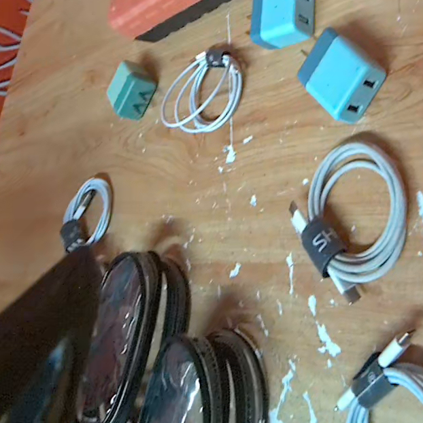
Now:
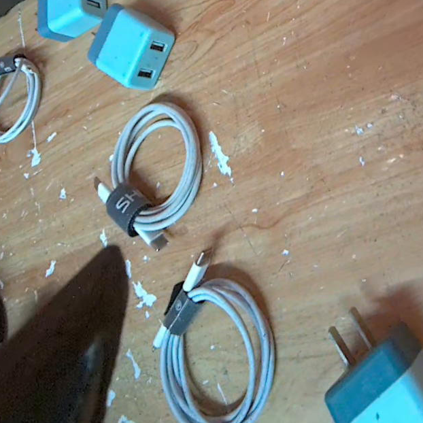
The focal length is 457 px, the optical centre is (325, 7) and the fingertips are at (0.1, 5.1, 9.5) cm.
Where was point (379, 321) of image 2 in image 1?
out of view
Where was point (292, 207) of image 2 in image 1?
out of view
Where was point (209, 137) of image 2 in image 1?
[417, 197]
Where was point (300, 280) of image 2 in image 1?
out of view
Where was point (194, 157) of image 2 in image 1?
[400, 215]
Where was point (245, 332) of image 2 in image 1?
out of view
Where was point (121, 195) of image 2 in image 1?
[318, 231]
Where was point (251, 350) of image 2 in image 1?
out of view
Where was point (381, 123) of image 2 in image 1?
out of view
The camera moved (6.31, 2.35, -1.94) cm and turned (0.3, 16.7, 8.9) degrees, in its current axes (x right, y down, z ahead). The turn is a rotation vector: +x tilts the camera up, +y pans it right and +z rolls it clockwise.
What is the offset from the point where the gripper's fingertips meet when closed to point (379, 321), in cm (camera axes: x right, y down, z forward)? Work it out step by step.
Same point in image 1: out of view, so can't triangulate
Depth ≈ 21.6 cm
Right of the camera ≈ 2.6 cm
Down from the camera ≈ 13.9 cm
From the fingertips = (right, down, depth) − fingertips = (2.6, 13.9, 21.6) − (0.1, 5.1, 9.5) = (2.5, 8.8, 12.1) cm
Would closing now pinch that exact spot? no
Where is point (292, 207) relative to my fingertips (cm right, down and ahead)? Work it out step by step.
Same point in image 1: out of view, so can't triangulate
Depth ≈ 24.9 cm
Right of the camera ≈ -1.8 cm
Down from the camera ≈ 10.2 cm
From the fingertips = (right, down, depth) − fingertips = (-1.8, 10.2, 24.9) − (0.1, 5.1, 9.5) = (-1.9, 5.1, 15.4) cm
Would closing now pinch that exact spot? no
